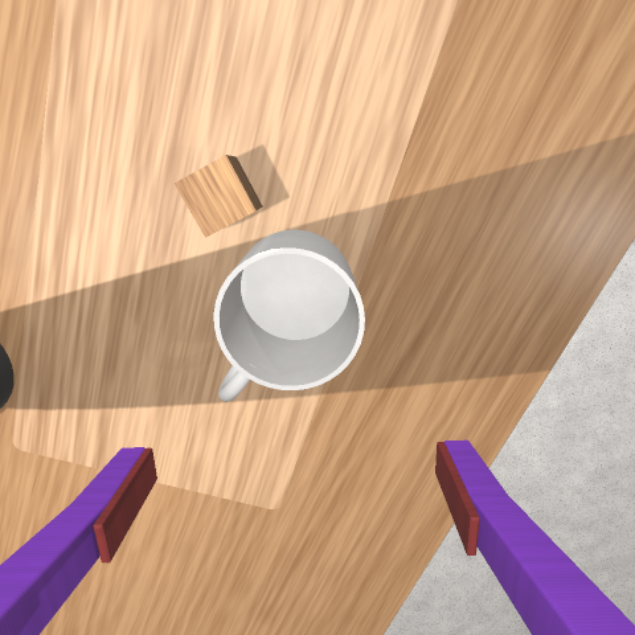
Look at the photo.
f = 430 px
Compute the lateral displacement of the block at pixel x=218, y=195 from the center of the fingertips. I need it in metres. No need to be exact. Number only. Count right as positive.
-0.05

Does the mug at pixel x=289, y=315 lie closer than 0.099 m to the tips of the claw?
No.

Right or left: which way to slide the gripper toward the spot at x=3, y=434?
left

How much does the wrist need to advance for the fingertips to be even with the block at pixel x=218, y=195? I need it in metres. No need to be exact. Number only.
0.16

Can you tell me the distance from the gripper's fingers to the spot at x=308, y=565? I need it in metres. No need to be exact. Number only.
0.33

